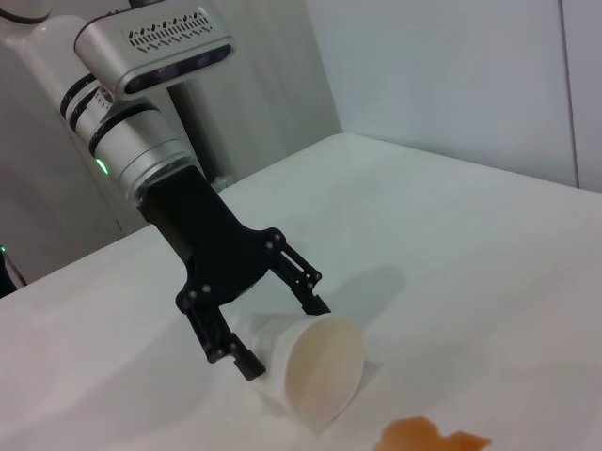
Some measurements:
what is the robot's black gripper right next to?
it's right next to a white cup lying on its side.
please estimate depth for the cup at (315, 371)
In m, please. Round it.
0.38m
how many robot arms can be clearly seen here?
there is one robot arm.
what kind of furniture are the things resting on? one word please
table
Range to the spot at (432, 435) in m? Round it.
0.36m
